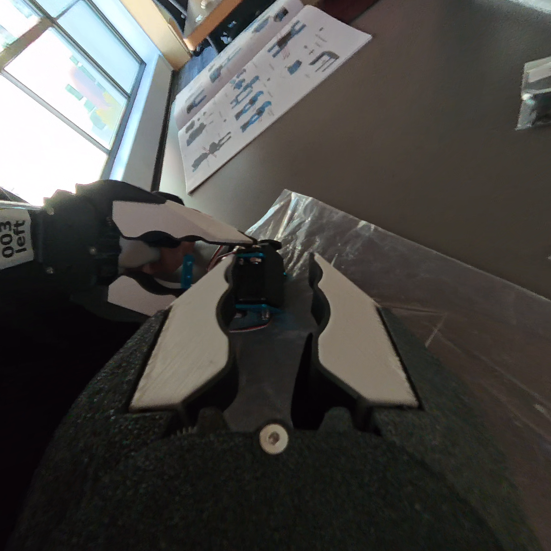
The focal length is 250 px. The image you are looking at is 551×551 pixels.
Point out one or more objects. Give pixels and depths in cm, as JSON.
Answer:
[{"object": "black servo", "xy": [256, 283], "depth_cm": 15.5}, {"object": "open instruction booklet", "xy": [253, 92], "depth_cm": 37.6}]

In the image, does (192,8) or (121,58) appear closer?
(192,8)

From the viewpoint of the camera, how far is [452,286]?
0.453ft

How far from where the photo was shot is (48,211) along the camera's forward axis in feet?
0.589

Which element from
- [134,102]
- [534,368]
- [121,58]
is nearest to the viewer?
[534,368]

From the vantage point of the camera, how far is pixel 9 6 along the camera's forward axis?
2.198 metres

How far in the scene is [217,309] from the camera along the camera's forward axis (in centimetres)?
9.2

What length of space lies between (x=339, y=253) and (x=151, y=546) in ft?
0.570

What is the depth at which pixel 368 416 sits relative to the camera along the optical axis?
0.203 ft

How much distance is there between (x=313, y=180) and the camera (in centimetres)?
23.4

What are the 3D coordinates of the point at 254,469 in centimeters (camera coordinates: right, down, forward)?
(-0.4, 3.7, 4.6)

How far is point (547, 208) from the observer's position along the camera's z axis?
0.130m

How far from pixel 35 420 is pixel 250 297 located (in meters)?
0.204

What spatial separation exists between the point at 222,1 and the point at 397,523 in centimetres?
112.1

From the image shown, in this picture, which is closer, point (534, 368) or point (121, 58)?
point (534, 368)

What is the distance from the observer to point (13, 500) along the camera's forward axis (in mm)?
168

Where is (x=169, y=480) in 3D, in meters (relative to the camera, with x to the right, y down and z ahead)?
(-0.020, 0.038, 0.045)

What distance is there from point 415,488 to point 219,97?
53.1 centimetres
